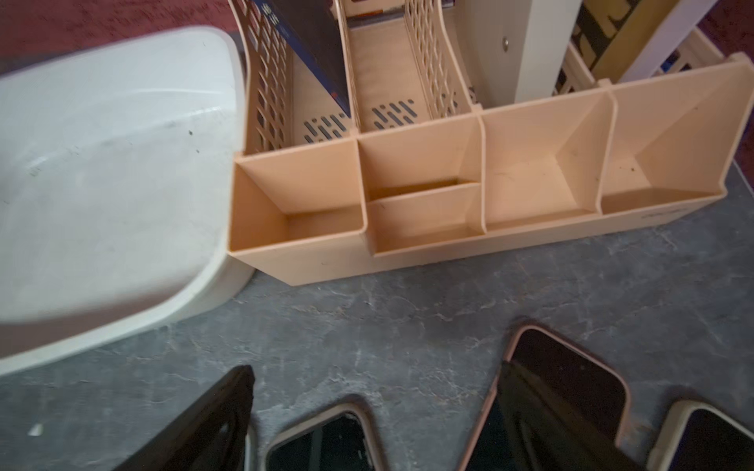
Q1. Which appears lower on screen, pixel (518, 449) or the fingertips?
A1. pixel (518, 449)

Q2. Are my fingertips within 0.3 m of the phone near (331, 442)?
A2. yes

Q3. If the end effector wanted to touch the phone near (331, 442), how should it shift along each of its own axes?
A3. left by 0.030 m, down by 0.124 m, forward by 0.045 m

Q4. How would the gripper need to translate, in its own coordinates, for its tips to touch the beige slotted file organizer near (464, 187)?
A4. right by 0.063 m, up by 0.032 m, forward by 0.116 m

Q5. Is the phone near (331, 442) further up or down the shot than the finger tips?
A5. down

